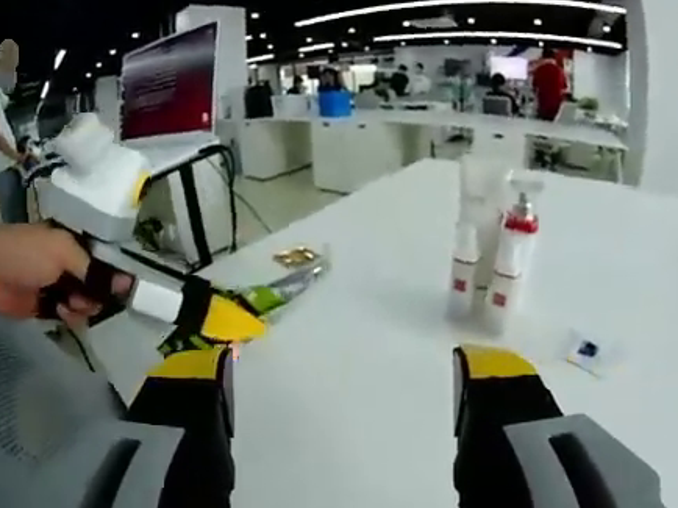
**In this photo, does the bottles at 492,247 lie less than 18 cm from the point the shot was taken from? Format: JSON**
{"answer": false}

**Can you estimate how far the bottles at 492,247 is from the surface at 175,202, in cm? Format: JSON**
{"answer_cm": 191.4}

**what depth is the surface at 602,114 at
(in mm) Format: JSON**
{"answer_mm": 3561}

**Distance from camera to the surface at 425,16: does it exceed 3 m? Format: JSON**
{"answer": true}

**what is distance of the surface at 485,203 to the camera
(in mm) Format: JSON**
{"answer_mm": 327}

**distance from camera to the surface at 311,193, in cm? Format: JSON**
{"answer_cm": 330.4}

